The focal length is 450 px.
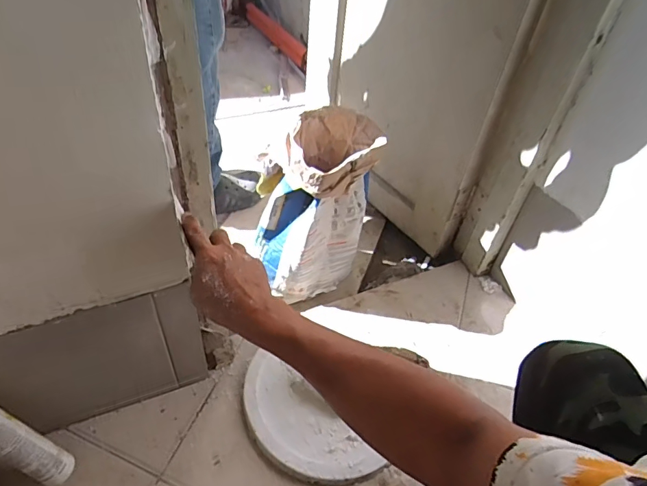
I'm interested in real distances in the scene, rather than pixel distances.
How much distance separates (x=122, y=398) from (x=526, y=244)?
36.01 inches

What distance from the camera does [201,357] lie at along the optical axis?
32.70 inches

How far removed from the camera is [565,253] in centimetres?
97.0

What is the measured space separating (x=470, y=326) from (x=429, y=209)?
32.9 cm

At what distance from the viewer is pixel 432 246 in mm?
1238

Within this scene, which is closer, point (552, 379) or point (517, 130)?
point (552, 379)

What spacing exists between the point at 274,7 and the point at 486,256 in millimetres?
2079

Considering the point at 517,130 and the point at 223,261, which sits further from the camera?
the point at 517,130

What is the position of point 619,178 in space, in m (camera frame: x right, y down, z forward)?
(0.500, -0.109, 0.790)

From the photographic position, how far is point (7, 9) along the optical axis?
38.9 cm

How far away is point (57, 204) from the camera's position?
1.682 feet

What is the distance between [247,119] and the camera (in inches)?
78.13

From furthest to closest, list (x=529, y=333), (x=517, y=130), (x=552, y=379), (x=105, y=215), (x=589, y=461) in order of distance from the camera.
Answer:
1. (x=529, y=333)
2. (x=517, y=130)
3. (x=105, y=215)
4. (x=552, y=379)
5. (x=589, y=461)

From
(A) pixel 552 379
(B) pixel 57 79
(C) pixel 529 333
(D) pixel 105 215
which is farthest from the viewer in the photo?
(C) pixel 529 333

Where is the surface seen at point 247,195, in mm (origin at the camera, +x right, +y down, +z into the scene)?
(-236, -145, 1361)

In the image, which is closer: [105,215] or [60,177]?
[60,177]

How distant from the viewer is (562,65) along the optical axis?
0.800 meters

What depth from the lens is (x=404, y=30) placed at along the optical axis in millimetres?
1073

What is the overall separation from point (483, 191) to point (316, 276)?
445 mm

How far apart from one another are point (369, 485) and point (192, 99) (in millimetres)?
675

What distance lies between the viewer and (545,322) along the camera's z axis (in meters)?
1.073

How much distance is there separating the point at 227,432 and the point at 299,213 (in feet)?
1.431

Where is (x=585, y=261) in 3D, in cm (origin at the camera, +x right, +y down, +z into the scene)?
(52.3, 3.6, 92.8)
